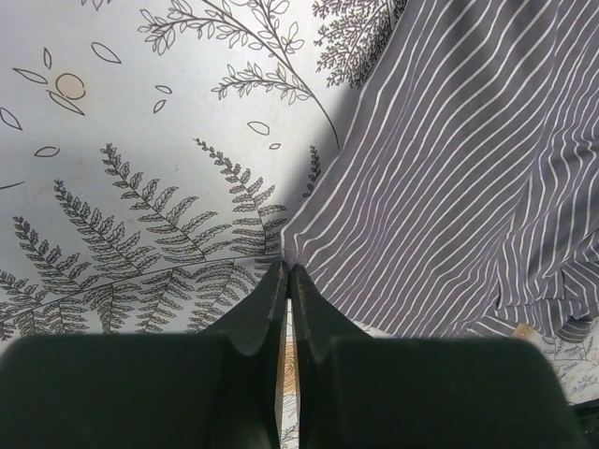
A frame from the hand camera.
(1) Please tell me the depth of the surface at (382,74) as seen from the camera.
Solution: About 13.4 cm
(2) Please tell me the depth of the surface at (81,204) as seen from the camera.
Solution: About 12.2 cm
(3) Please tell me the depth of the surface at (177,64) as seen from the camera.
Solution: About 11.3 cm
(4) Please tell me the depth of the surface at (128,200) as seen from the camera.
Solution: About 12.7 cm
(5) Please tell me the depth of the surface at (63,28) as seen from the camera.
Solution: About 9.9 cm
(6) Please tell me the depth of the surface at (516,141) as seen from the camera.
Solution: About 17.0 cm
